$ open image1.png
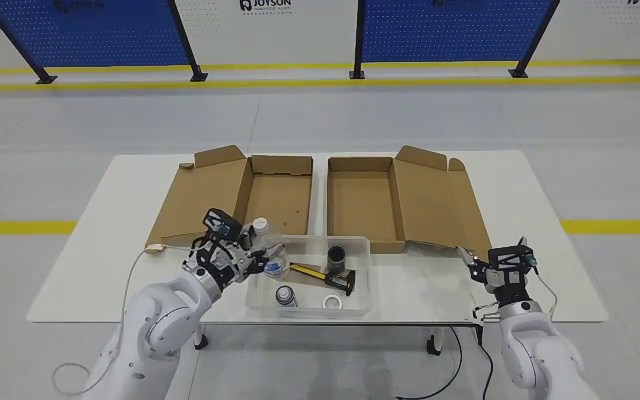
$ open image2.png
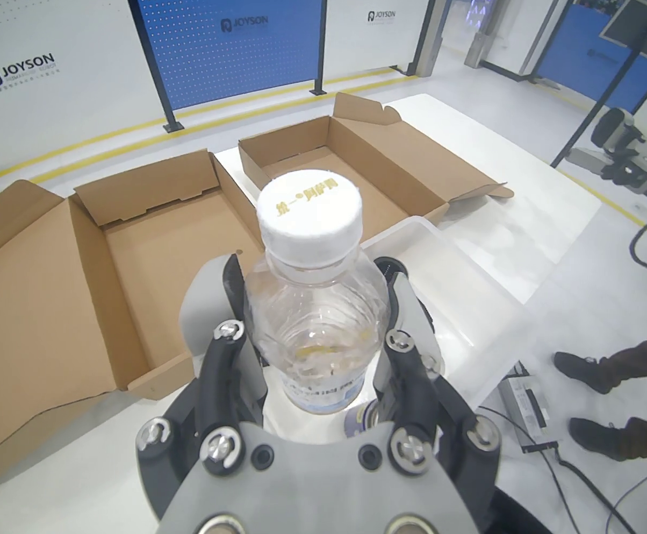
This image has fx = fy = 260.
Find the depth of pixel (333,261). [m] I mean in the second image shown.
0.087 m.
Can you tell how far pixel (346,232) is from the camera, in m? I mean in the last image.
0.081 m.
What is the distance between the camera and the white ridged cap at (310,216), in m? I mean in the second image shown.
0.081 m.
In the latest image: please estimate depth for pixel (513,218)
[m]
0.521 m.
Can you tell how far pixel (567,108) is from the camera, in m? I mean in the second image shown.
3.015 m.
